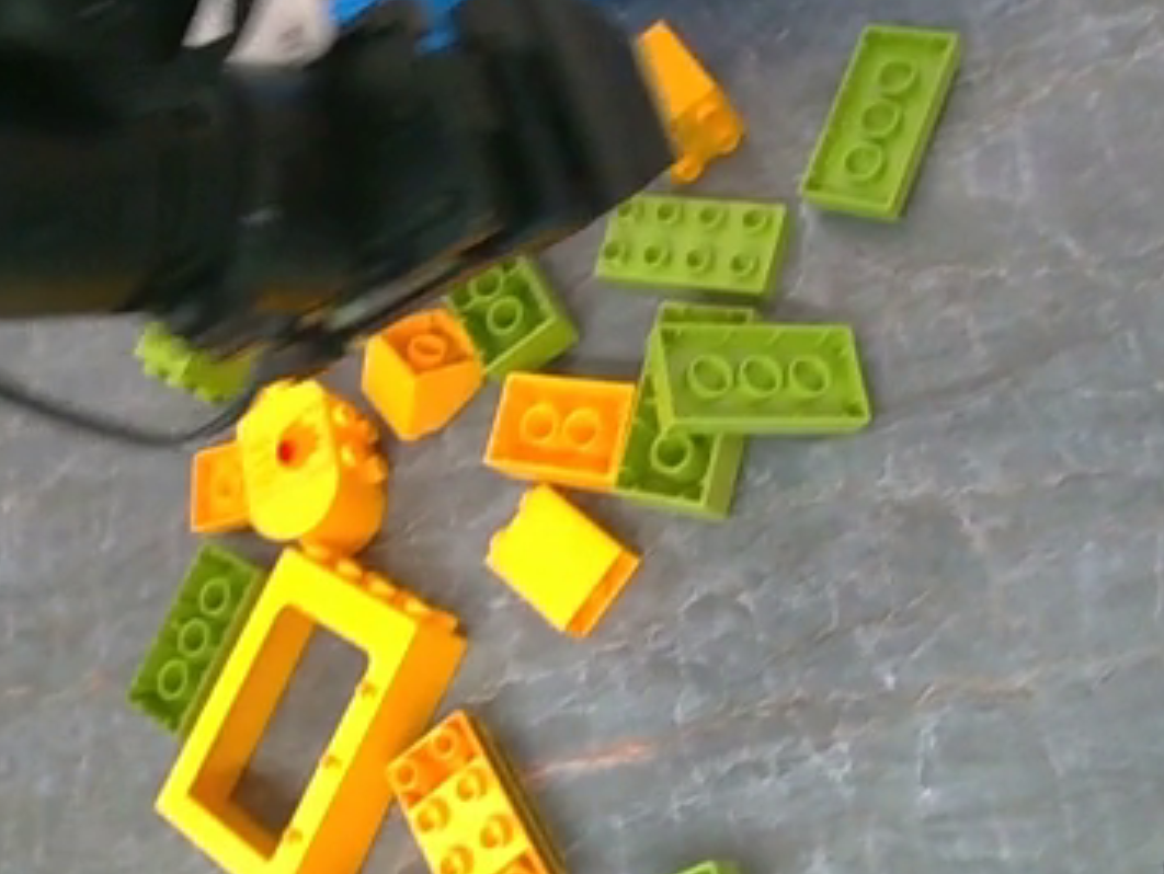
left or right: which way does the orange lego at (560, 432) go to reach the studded green brick at (208, 609)?
Left

Quick check: is the orange lego at (560, 432) narrow enough for fingers that open to 10 cm? True or false?
True

Tell me whether the orange lego at (560, 432) needs to go down or up in the image to reach the studded green brick at (208, 609).
Down

